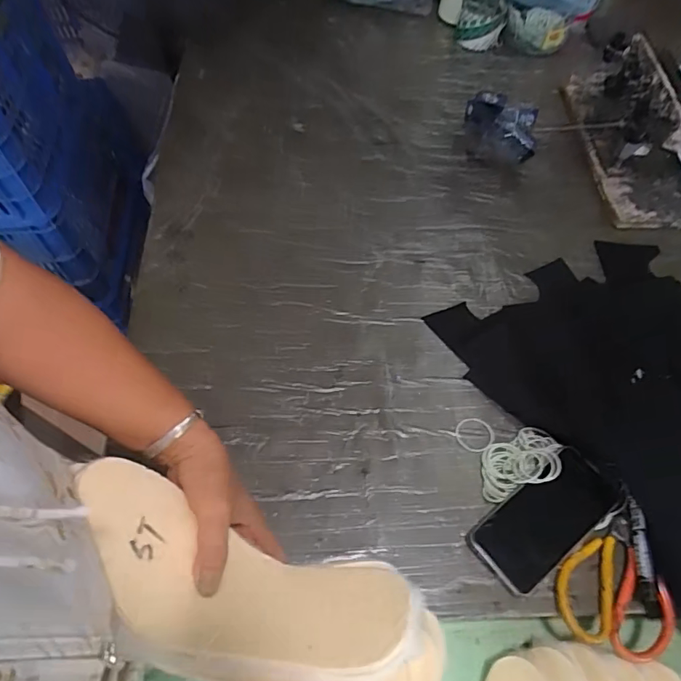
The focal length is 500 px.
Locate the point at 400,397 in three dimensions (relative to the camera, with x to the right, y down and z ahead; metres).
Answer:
(0.070, 0.069, 0.585)

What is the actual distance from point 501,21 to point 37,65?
0.861 meters

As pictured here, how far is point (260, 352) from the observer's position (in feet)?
1.999

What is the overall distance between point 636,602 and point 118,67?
145.2 centimetres

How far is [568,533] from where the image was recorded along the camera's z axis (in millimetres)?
495

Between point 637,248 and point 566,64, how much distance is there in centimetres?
43.7

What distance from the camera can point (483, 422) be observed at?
0.573 metres

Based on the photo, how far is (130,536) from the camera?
1.077ft

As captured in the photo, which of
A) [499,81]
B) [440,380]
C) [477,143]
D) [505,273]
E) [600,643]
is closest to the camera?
[600,643]

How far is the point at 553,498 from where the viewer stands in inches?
20.00

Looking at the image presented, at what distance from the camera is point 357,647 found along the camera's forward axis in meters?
0.282

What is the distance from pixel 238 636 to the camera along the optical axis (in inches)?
12.47

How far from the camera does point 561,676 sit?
1.407 feet

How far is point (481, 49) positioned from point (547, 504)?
2.703ft

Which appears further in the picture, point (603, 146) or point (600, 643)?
point (603, 146)

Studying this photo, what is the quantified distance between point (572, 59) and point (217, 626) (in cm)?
107.7

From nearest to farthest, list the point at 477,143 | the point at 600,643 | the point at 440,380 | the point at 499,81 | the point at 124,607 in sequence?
the point at 124,607 → the point at 600,643 → the point at 440,380 → the point at 477,143 → the point at 499,81

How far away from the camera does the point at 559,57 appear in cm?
94.3

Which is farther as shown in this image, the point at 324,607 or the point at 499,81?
the point at 499,81

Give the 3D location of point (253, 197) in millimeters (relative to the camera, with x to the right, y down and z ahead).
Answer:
(-130, -210, 746)

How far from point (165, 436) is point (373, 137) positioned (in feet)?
2.001

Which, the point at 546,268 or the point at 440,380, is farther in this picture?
the point at 546,268

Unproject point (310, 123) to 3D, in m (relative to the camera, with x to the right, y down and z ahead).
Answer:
(-0.050, -0.359, 0.843)
